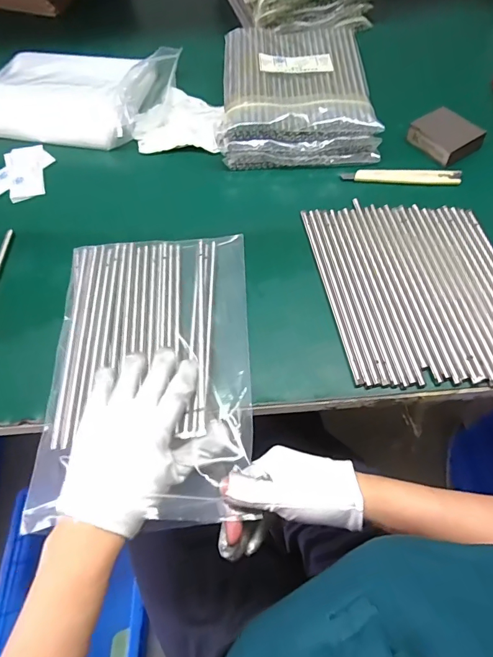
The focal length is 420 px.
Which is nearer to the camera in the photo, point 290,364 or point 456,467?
point 290,364

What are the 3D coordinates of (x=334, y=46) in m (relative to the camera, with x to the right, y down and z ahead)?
(0.118, -0.378, 0.567)

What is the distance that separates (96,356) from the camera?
0.412 metres

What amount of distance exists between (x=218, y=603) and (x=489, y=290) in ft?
1.476

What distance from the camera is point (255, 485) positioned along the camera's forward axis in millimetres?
335

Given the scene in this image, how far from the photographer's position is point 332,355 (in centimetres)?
41.4

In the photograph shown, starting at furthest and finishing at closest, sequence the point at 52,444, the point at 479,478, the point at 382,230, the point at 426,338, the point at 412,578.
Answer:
the point at 479,478
the point at 382,230
the point at 426,338
the point at 52,444
the point at 412,578

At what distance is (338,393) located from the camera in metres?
0.397

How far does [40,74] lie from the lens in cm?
60.3

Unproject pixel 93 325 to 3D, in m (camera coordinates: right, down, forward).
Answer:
(-0.155, -0.003, 0.429)

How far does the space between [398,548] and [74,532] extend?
8.59 inches

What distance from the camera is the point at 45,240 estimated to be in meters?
0.507

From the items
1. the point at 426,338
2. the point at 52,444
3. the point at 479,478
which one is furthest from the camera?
the point at 479,478

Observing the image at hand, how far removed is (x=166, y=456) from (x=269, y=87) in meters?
0.454

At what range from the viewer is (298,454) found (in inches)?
14.37

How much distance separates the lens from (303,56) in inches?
21.66

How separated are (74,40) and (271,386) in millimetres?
886

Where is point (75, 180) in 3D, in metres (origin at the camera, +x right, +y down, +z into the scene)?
(-0.221, -0.191, 0.546)

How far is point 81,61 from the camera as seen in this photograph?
2.041 ft

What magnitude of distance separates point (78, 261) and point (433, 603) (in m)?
0.438

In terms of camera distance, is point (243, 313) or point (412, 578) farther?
point (243, 313)

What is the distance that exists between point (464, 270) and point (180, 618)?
0.486 m

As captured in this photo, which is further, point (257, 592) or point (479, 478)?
point (479, 478)
